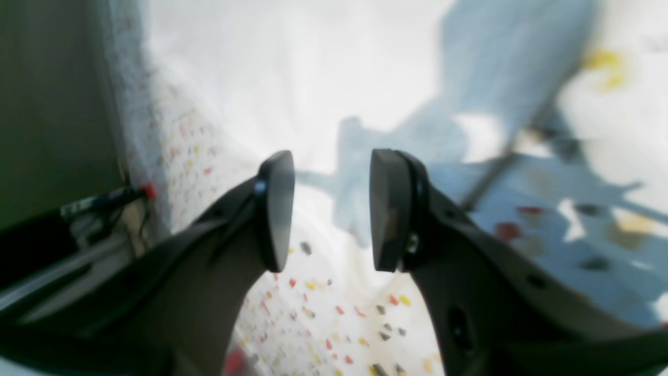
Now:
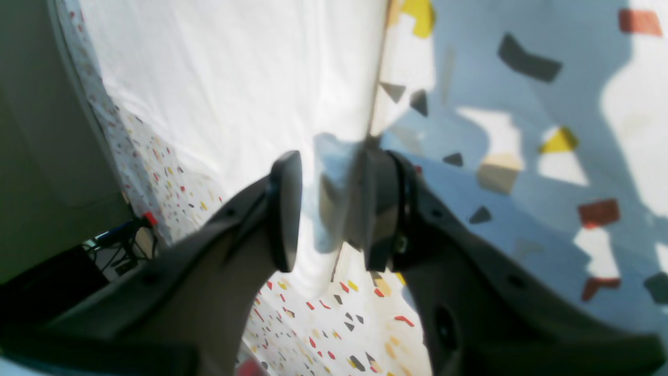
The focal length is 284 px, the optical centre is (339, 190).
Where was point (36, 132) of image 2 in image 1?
[41, 83]
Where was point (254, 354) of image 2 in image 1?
[245, 345]
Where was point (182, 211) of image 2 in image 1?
[198, 193]
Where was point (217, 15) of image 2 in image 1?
[333, 15]
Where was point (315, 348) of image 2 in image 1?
[330, 349]
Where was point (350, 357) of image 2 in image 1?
[374, 365]
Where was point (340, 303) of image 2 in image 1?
[383, 313]
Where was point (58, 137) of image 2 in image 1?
[63, 91]
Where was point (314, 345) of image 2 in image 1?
[330, 347]
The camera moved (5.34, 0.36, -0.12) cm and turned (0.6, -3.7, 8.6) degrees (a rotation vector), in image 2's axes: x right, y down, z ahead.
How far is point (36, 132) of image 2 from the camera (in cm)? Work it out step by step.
Match in image 1: (41, 83)
Lens distortion: too large to triangulate
Depth by eye ~ 48.4 cm
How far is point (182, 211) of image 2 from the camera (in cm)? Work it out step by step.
Match in image 1: (198, 193)
Lens distortion: small
Without the rotation = (198, 193) rotated by (-0.6, 3.7, -8.6) degrees = (222, 215)
Shift in x = 222 - 182 = 40 px
Pixels from centre = 222 - 339 = -117 px
Depth = (focal length * move right - pixels from centre * move ahead) / shift = (284 * 5.34 - (-117) * (-0.12)) / 40 = (1516.56 - 14.04) / 40 = 1502.52 / 40 = 37.6 cm
